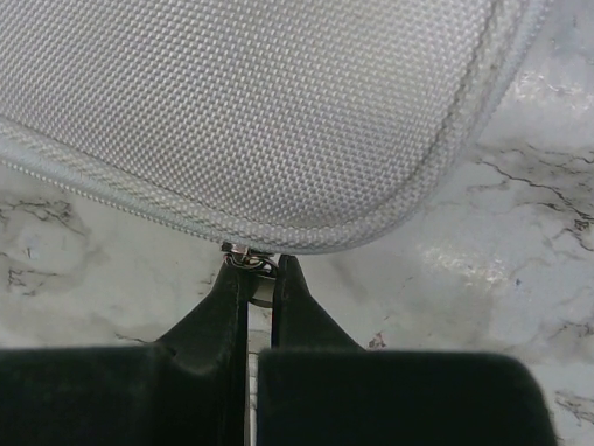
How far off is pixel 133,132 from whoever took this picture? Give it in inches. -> 3.8 inches
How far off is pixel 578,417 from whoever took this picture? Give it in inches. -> 8.0 inches
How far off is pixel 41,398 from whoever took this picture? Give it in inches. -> 1.3 inches
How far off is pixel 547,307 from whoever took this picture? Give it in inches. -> 7.6 inches
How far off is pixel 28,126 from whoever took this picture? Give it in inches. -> 4.0 inches
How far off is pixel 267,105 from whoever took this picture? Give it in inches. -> 3.6 inches
